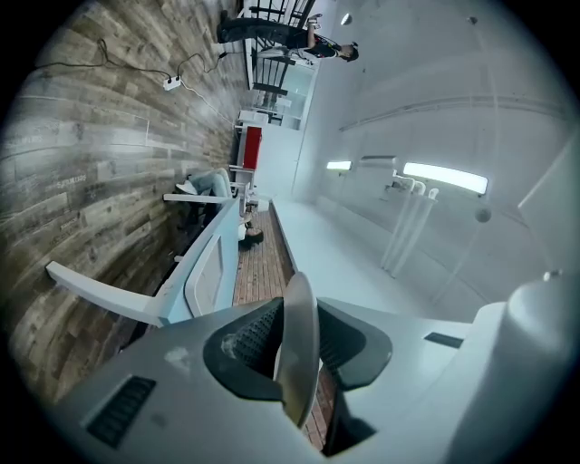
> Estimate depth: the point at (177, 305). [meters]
Somewhere near 0.238 m.
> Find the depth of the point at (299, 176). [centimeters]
It's roughly 464.3 cm from the lens.
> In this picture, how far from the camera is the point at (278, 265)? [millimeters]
1728 mm from the camera.
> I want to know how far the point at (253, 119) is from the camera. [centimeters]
Around 332.0 cm.
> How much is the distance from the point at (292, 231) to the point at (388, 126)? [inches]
Just about 129.1 in.
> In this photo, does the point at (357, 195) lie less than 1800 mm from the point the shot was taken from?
Nope
